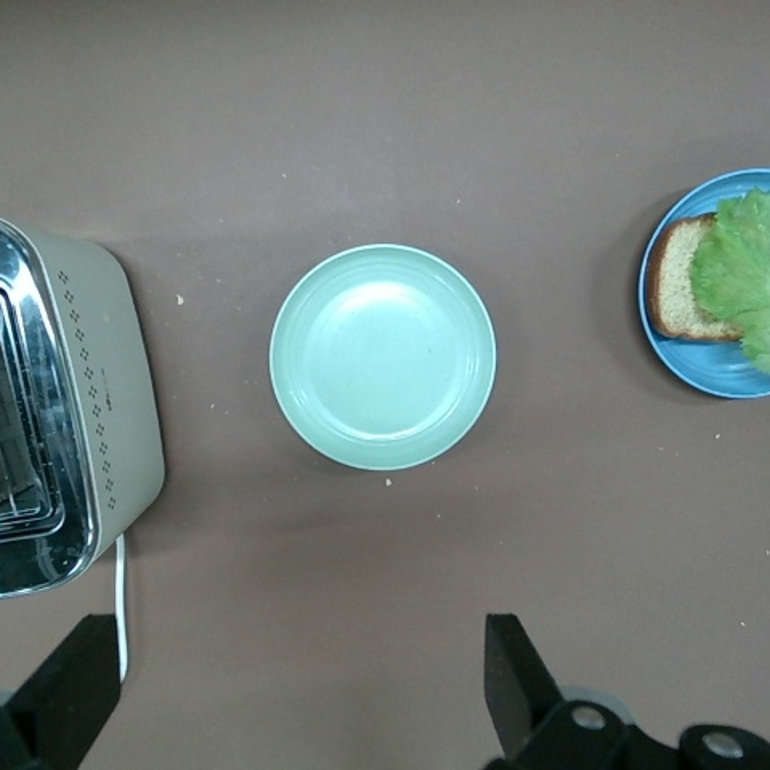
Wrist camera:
Prompt: Should the hand be moved left or right to match up with the blue plate at <382, 340>?
Response: right

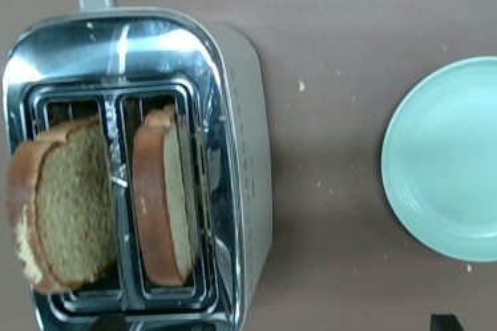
Prompt: Should the hand be moved left or right to match up with the toaster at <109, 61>?
Response: left

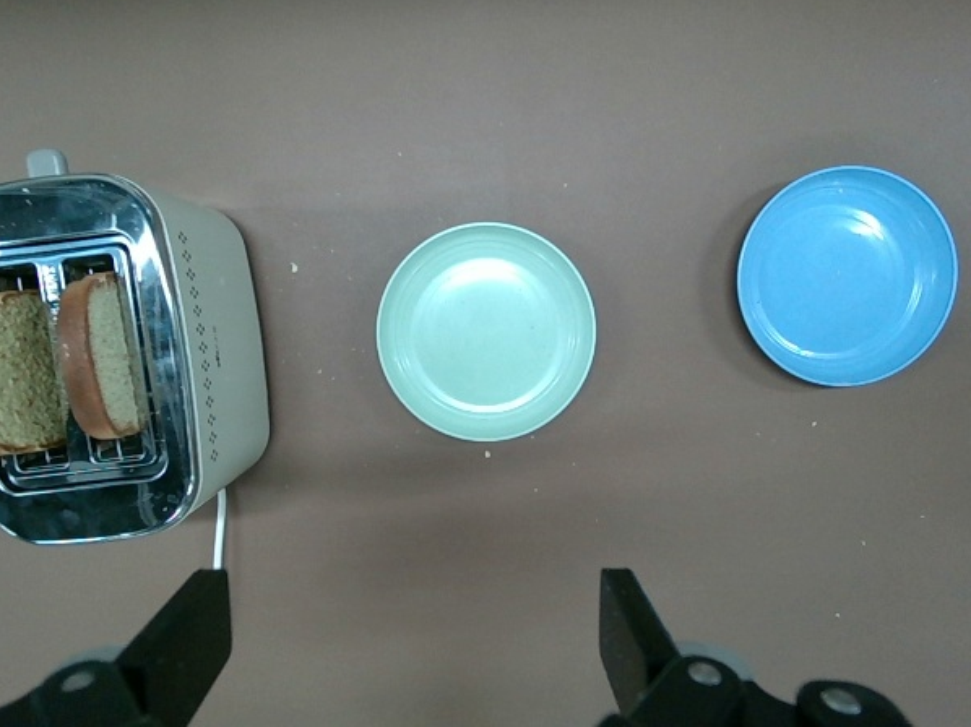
Prompt: Should the hand be moved left or right to match up with the slice at <2, 398>?
Response: left

